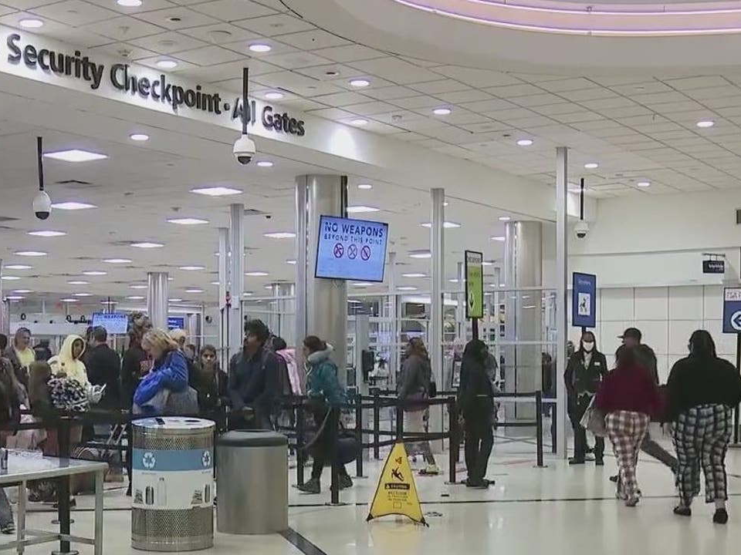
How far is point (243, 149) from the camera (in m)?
9.844
